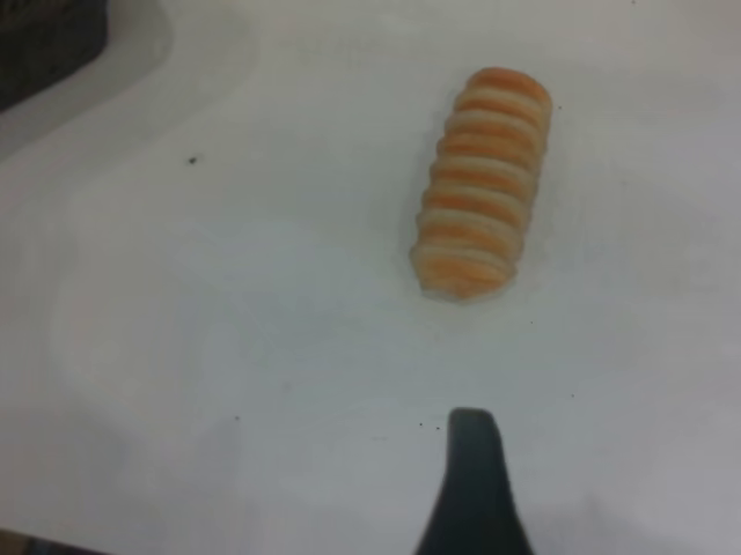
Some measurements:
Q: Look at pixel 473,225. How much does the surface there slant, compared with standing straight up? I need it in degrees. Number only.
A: 78
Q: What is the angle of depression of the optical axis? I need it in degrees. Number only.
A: 70
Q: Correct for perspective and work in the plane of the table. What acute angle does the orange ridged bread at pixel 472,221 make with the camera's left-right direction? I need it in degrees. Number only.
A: 74
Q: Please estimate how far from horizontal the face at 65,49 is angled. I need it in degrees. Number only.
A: 88
